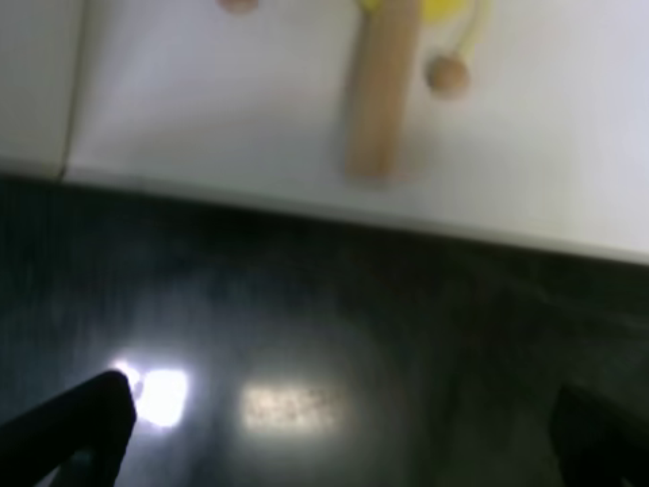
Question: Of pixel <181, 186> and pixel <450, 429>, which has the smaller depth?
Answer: pixel <181, 186>

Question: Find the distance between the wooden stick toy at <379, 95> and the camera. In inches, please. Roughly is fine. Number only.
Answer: 5

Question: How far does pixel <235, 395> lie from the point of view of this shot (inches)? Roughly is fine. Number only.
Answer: 9

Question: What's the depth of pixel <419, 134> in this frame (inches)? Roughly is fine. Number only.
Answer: 6

